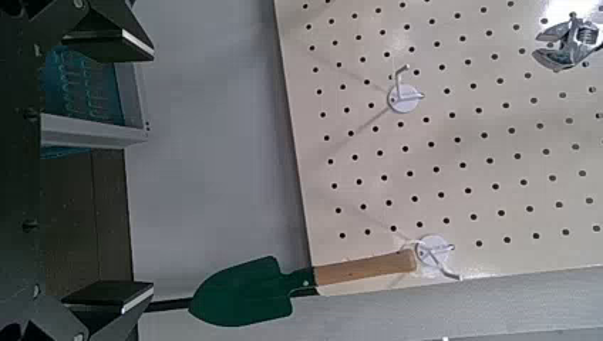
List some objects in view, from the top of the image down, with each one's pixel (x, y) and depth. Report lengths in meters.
1. white pegboard hook: [403, 98], 0.356 m
2. beige pegboard: [413, 118], 0.353 m
3. white pegboard hook: [433, 250], 0.334 m

